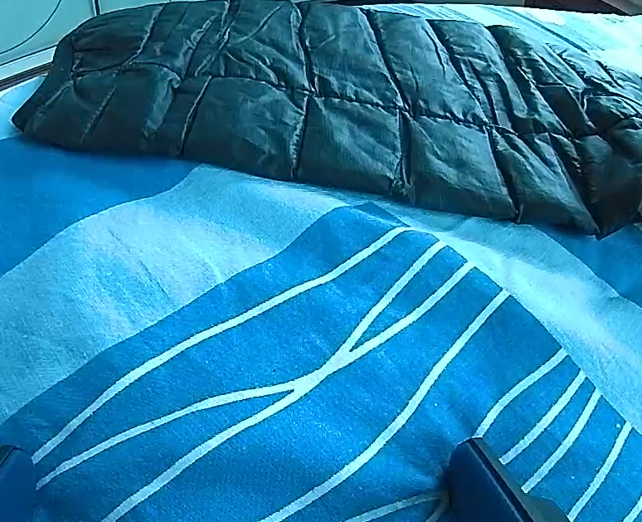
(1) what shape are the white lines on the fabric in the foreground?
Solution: They're long, gently curving stripes, and some of them merge.
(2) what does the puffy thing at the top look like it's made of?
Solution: It looks like a thin, slightly shiny synthetic fabric, stitched into padded sections.
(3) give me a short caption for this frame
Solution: A dark quilted item lies across blue patterned fabric, seen from a gripper camera.
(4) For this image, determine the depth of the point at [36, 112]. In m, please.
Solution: 0.159 m.
